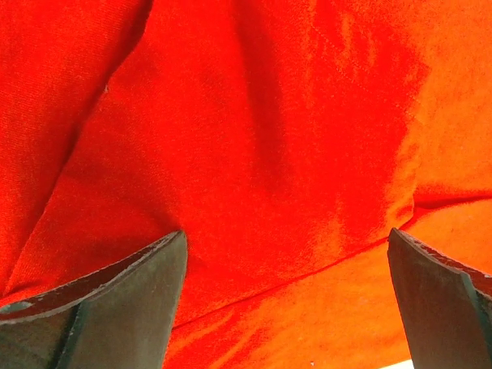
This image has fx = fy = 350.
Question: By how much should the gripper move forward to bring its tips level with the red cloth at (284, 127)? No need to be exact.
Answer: approximately 3 centimetres

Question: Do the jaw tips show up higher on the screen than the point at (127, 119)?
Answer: no

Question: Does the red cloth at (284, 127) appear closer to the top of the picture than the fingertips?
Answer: yes

